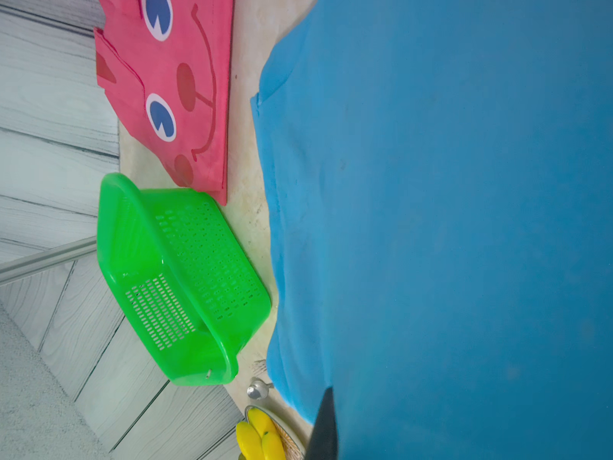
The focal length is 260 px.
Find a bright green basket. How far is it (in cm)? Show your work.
Location: (186, 286)
Endpoints: (121, 174), (236, 373)
Size in the image = √((236 − 121)² + (373 − 174)²) = 230 px
Real size ≈ 22.7 cm
Distance from the camera = focal length × real size / size in the image = 260 × 22.7 / 230 = 25.7 cm
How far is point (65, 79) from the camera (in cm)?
35.9
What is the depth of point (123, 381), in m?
0.571
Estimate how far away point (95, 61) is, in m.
0.335
